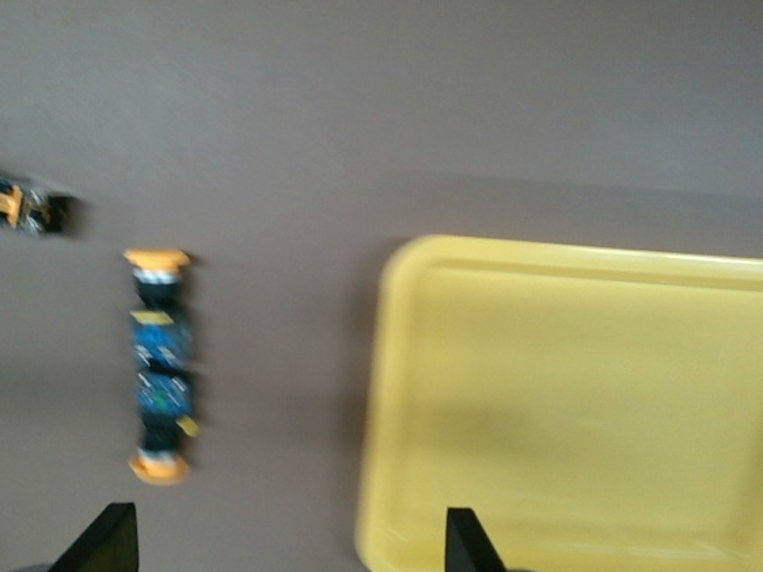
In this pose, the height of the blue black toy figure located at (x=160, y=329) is 25 millimetres.
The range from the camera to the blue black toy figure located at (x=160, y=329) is 352 millimetres.
